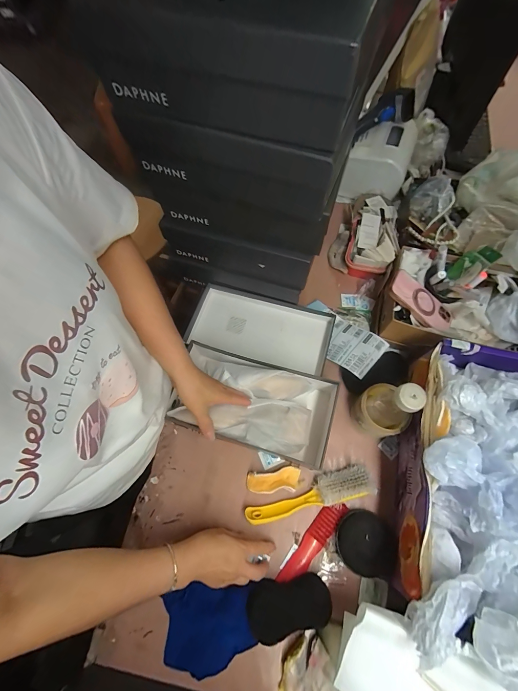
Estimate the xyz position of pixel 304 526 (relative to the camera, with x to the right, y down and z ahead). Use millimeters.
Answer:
(80, 322, 513)

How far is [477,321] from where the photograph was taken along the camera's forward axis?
1.809ft

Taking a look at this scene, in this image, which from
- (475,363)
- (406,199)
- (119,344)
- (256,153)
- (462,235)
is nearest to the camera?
(119,344)

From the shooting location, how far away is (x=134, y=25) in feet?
0.953

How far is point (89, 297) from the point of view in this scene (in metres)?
0.251

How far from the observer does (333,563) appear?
1.606ft

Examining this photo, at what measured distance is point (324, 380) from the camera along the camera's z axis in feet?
1.754

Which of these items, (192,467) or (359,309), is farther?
(359,309)

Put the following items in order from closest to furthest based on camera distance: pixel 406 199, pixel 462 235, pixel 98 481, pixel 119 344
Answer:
pixel 119 344
pixel 98 481
pixel 462 235
pixel 406 199

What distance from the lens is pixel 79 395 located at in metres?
0.254

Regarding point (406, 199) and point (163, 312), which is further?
point (406, 199)

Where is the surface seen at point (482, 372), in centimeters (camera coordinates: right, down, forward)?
(37.3, 4.6, 48.3)

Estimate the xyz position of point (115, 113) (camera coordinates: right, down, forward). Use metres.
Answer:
(-0.189, -0.305, 0.380)

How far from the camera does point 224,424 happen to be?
19.82 inches

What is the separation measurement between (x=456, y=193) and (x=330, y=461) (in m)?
0.654

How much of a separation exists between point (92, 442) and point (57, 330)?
112 mm

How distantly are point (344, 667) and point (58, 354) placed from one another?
1.689 feet

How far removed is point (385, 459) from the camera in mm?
551

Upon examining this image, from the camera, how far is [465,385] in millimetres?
422

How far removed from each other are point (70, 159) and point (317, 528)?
0.608 m

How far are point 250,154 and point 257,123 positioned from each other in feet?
0.125

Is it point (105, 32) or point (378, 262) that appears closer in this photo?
point (105, 32)

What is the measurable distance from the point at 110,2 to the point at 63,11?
64 mm
